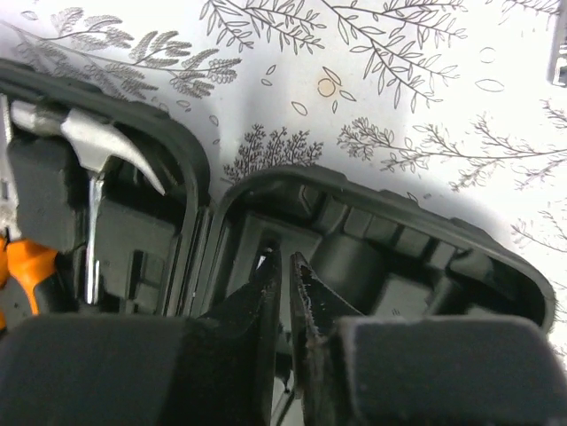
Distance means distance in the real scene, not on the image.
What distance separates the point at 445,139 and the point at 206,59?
0.352 feet

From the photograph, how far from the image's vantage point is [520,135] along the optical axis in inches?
5.53

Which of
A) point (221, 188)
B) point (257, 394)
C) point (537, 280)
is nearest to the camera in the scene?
point (257, 394)

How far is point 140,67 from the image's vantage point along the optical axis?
0.507 feet

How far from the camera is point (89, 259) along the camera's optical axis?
0.174 m

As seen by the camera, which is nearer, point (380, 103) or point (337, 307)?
point (337, 307)

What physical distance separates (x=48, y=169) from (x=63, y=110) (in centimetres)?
2.8

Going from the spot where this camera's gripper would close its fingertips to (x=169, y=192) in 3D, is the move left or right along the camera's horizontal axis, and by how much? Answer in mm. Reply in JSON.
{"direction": "left", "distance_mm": 51}

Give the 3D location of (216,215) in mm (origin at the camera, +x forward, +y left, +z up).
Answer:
(144, 29, 1)

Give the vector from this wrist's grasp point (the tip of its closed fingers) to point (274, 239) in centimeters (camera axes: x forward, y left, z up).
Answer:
(1.0, 0.5, 0.8)

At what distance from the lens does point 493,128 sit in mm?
141

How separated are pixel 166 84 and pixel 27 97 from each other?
0.056 metres

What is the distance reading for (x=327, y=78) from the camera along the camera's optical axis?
14.4 centimetres

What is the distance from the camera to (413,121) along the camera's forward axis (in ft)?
0.476

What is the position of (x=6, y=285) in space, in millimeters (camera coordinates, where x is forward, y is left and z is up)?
(195, 160, -39)

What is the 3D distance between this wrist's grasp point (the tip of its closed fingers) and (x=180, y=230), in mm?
48

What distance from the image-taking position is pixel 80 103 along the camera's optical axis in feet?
0.441

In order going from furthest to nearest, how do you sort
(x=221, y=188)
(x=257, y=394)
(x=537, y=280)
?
(x=221, y=188) → (x=537, y=280) → (x=257, y=394)

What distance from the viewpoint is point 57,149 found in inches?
5.99

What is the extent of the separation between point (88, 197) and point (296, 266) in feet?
0.351

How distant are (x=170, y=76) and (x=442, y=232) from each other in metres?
0.132

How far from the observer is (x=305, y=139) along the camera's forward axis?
0.156 meters

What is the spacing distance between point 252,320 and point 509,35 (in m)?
0.137

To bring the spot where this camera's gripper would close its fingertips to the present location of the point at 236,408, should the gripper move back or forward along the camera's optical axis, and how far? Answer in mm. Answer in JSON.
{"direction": "back", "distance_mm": 89}

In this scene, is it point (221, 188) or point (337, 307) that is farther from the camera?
point (221, 188)

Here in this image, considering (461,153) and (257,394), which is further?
(461,153)

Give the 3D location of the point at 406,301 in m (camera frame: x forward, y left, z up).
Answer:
(0.153, -0.053, -0.037)
